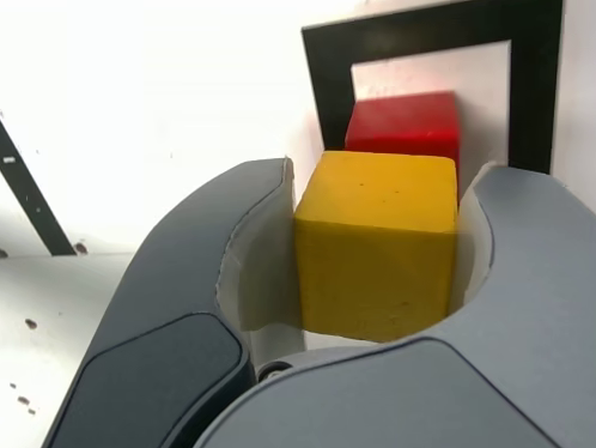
**Question:** As seen in the photo, which lies farther from the camera: the surface at (35, 68) or the red cube at (403, 122)?
**Answer:** The surface at (35, 68).

**Question:** How much more distant from the viewpoint is the surface at (85, 191) than the surface at (362, 318)? Measure in cm. No need to be exact. Spell it out.
**Answer:** Thirteen centimetres.

**Question:** Where along the depth axis is the surface at (14, 162), counting from the camera? Measure in cm. No need to be exact. Spell it out.
**Answer:** Twenty-six centimetres.

**Question:** Say which is nearer to the lens: the surface at (565, 406) or the surface at (484, 17).
**Answer:** The surface at (565, 406).

**Question:** what depth is the surface at (35, 376) at
Measure in cm. No need to be exact. Spell it out.
**Answer:** Thirty-nine centimetres.

